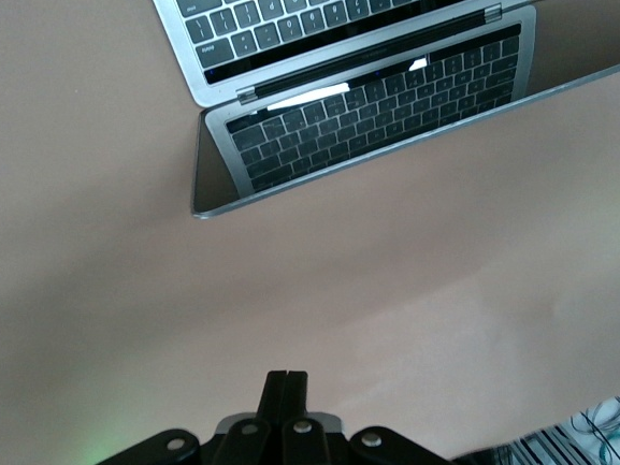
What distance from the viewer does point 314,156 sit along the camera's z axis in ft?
0.733

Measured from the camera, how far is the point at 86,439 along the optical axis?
0.453 meters

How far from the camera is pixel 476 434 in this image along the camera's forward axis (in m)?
0.590

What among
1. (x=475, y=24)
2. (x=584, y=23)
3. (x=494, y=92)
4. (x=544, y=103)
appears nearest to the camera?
(x=494, y=92)

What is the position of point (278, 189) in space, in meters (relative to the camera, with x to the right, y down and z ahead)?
(-0.014, -0.019, 0.190)

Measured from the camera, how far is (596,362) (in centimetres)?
57.9

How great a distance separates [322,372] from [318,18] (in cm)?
36.5

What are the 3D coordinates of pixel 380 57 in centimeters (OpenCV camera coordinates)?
(5.9, -14.4, 34.4)

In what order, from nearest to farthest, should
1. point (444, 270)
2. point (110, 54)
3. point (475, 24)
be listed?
point (110, 54)
point (475, 24)
point (444, 270)

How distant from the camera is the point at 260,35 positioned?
0.323 meters

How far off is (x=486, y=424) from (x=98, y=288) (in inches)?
21.28

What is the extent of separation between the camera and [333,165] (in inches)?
8.04

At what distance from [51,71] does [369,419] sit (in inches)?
19.73

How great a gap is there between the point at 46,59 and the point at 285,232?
23.2 centimetres

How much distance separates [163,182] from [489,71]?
26.4 cm

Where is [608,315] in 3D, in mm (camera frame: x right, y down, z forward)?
(398, 110, 544)

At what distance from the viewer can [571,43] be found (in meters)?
0.256

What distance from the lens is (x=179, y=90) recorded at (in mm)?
332

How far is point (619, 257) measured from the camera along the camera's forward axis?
505 millimetres

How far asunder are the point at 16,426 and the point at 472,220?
52.1cm

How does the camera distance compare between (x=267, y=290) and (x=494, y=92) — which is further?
(x=267, y=290)

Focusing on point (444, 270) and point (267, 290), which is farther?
point (444, 270)

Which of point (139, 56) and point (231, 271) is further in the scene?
point (231, 271)
